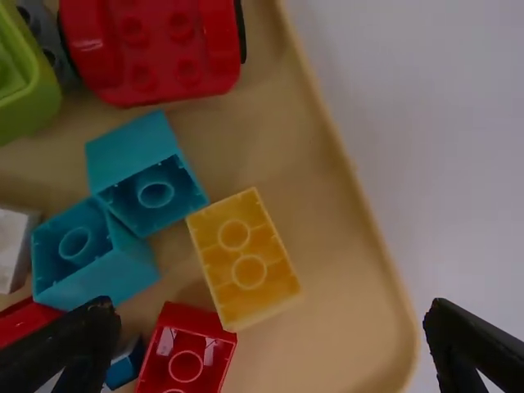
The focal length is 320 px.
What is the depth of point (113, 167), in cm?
11.0
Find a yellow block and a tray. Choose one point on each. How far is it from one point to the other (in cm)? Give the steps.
Yellow block: pixel (250, 274), depth ≈ 12.2 cm
Tray: pixel (266, 135), depth ≈ 14.3 cm
Difference in the image plane ≈ 5.8 cm
Depth difference = 14.3 - 12.2 = 2.1 cm
Total distance = sqrt(difference in the image plane^2 + depth difference^2) = sqrt(5.8^2 + 2.1^2) = 6.2 cm
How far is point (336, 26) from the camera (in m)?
0.147
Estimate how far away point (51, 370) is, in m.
0.068
